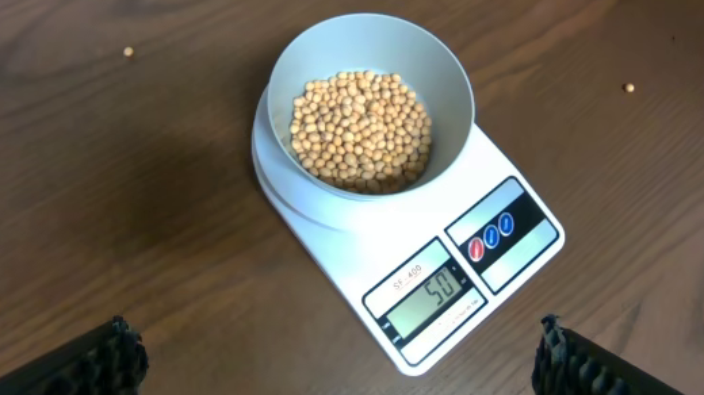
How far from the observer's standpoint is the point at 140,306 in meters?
0.285

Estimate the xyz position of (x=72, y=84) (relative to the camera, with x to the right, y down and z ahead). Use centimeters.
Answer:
(-21.4, -8.7, 32.9)

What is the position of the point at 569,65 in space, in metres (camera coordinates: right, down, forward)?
(0.184, -0.112, 0.374)

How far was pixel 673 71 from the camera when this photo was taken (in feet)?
1.253

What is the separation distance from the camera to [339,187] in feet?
0.888

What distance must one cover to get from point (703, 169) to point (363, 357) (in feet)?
1.013

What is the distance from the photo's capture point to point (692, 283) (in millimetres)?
324

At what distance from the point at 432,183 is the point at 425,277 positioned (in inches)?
3.09

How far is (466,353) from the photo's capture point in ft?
0.966

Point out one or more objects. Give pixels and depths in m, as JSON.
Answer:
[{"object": "bowl", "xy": [368, 118], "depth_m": 0.284}, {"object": "white scale", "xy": [450, 277], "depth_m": 0.291}]

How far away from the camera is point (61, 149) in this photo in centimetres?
31.3

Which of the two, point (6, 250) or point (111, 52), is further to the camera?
point (111, 52)

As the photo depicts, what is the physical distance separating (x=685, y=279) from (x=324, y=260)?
26.6 cm

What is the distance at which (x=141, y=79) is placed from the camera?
33.6cm

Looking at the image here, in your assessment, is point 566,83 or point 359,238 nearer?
point 359,238

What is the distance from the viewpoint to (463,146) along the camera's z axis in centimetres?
24.6

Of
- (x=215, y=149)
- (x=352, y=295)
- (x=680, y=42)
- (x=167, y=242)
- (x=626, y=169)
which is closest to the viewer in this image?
(x=352, y=295)

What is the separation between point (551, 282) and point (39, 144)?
1.254ft
